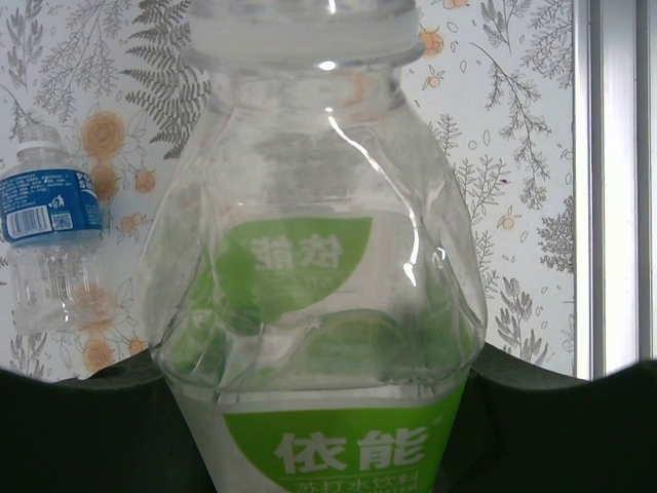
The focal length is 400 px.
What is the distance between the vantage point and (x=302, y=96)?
0.32 m

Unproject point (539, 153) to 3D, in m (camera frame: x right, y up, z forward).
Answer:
(0.154, 0.067, 0.287)

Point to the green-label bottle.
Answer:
(323, 309)

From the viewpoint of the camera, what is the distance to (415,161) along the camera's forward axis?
0.30 metres

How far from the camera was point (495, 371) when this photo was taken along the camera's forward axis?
0.242 feet

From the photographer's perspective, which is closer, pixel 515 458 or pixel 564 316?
pixel 515 458

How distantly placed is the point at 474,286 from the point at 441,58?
0.561ft

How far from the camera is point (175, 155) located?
0.33 metres

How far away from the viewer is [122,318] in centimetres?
33.5

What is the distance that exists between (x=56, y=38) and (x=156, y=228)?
0.655ft

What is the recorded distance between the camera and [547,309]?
0.933 ft

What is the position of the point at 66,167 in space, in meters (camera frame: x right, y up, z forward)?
(-0.195, 0.060, 0.300)

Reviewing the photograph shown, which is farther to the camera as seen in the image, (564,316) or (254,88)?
(254,88)

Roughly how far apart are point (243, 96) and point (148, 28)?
107mm

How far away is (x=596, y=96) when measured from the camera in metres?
0.28

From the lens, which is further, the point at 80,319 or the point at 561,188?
the point at 80,319

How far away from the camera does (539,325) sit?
0.28 meters

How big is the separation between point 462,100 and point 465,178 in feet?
0.19
